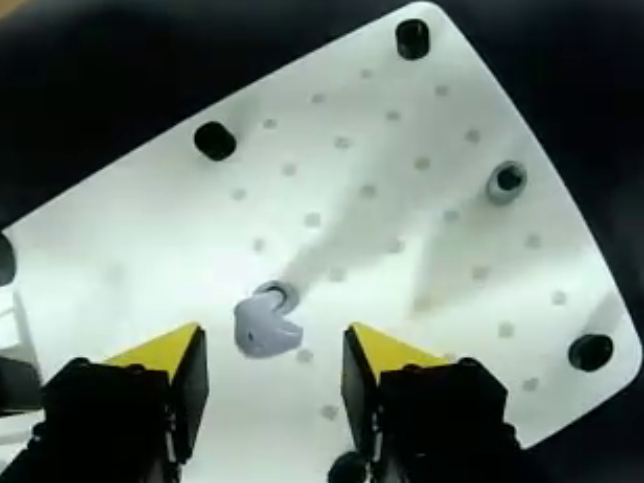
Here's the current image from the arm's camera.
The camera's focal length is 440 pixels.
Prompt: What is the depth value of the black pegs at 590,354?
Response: 11.3 cm.

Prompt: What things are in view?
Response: A white board with grey dots, black pegs, a grey sleeve around a black peg, a small grey-lilac earbud-like piece, and black and yellow gripper fingers.

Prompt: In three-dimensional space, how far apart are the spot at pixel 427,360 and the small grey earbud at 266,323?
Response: 4.2 cm.

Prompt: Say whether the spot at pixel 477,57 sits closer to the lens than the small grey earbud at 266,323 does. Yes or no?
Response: No.

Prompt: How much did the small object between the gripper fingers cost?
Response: I can't tell its price from the photo.

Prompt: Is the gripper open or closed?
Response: It's open.

